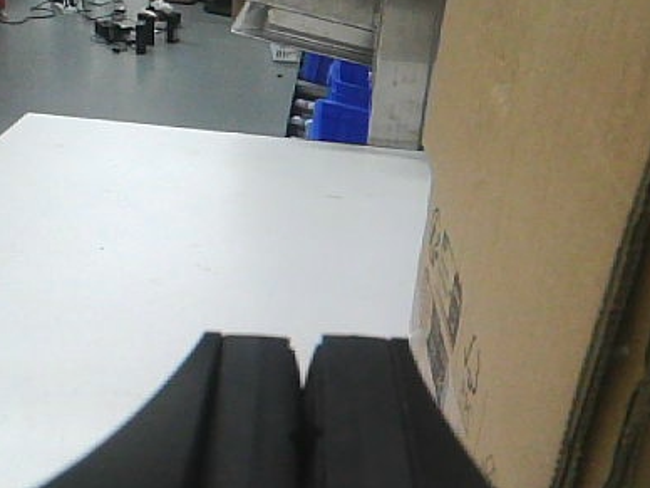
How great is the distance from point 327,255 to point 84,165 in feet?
0.776

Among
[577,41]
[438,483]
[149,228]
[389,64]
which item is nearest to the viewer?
[438,483]

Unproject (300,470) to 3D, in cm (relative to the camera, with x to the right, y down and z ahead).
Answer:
(-0.3, 2.4, 8.8)

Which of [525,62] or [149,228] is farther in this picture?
[149,228]

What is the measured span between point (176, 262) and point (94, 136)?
0.242m

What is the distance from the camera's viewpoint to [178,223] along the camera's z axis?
0.608m

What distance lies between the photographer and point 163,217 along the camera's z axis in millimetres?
614

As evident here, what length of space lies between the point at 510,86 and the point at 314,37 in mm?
593

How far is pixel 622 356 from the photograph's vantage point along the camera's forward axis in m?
0.159

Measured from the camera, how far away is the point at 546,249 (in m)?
0.191

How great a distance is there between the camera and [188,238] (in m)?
0.589

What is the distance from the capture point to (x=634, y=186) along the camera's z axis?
14.9 centimetres

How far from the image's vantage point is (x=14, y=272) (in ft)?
1.709

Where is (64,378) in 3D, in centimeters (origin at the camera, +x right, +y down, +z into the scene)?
(-13.8, 7.1, 43.3)

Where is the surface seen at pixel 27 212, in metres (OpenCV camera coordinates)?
(-0.218, -0.023, 0.597)

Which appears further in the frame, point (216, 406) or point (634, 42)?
point (634, 42)

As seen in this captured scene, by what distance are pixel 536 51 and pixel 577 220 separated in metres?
0.063

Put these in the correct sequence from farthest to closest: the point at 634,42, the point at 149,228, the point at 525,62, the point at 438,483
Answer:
the point at 149,228
the point at 525,62
the point at 634,42
the point at 438,483

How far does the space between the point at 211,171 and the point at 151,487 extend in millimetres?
633

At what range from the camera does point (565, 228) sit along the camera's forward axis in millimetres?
180

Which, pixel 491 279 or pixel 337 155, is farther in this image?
pixel 337 155

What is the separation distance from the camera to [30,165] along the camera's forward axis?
0.672 metres

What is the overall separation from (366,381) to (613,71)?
3.59 inches
